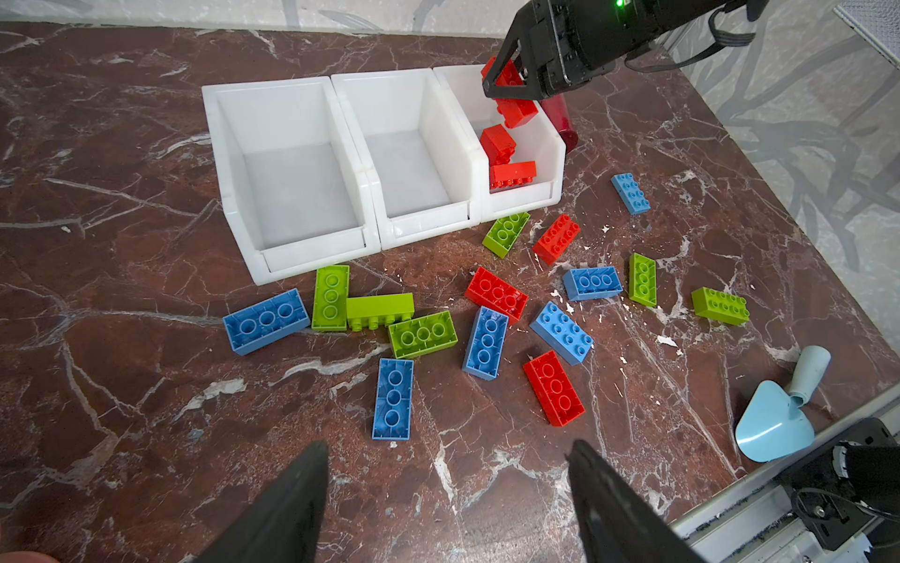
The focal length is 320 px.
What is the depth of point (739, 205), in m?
0.541
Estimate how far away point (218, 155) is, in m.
0.278
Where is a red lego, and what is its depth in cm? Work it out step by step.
Pixel: (545, 372)
Edge pixels: (538, 398), (569, 381)
Apparent size = √((569 − 538)² + (398 − 381)²) = 35 px
Physical size ≈ 3.8 cm
Distance from the camera = focal length × physical size ÷ apparent size = 320 × 3.8 ÷ 35 = 34.7 cm
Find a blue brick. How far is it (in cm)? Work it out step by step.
Pixel: (276, 317)
Edge pixels: (257, 304), (274, 341)
Apparent size = √((274 − 257)² + (341 − 304)²) = 41 px
Physical size ≈ 3.9 cm
Distance from the camera = focal length × physical size ÷ apparent size = 320 × 3.9 ÷ 41 = 30.4 cm
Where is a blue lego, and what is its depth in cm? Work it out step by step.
Pixel: (395, 370)
Edge pixels: (376, 398), (410, 400)
Apparent size = √((410 − 376)² + (400 − 398)²) = 34 px
Physical size ≈ 3.2 cm
Distance from the camera = focal length × physical size ÷ apparent size = 320 × 3.2 ÷ 34 = 30.1 cm
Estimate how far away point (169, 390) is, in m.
0.269
